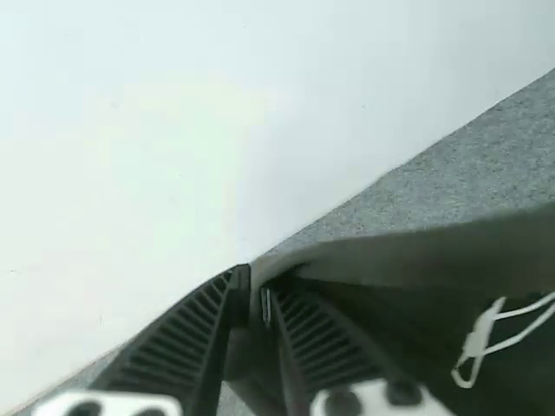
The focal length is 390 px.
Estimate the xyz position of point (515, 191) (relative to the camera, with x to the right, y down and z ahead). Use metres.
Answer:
(0.309, -0.022, 0.507)

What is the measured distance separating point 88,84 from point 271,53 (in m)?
0.200

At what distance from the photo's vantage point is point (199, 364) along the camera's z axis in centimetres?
8.8

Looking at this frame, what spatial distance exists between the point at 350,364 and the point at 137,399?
44mm

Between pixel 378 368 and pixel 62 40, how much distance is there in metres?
0.418

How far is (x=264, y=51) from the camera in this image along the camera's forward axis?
1.467ft

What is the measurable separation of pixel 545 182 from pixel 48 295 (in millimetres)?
644

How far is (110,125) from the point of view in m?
0.426

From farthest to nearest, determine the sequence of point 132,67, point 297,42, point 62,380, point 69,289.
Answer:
point 62,380 > point 69,289 > point 297,42 > point 132,67

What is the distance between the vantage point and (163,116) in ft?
1.441

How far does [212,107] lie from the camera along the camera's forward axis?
17.87 inches

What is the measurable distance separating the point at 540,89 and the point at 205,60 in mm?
537

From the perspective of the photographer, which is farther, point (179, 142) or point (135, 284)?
point (135, 284)

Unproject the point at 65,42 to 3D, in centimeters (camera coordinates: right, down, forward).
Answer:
(-20.3, -16.0, 37.8)

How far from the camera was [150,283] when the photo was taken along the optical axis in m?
0.540

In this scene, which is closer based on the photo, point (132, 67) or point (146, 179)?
point (132, 67)

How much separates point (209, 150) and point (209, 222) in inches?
4.08

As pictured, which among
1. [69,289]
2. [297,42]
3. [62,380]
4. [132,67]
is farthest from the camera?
[62,380]

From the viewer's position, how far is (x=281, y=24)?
0.442 meters

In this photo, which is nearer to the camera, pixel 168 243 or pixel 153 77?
pixel 153 77

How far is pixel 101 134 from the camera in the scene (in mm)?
427

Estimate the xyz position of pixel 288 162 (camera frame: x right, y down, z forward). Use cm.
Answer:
(1.7, -6.3, 53.2)

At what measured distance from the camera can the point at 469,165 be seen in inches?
22.35
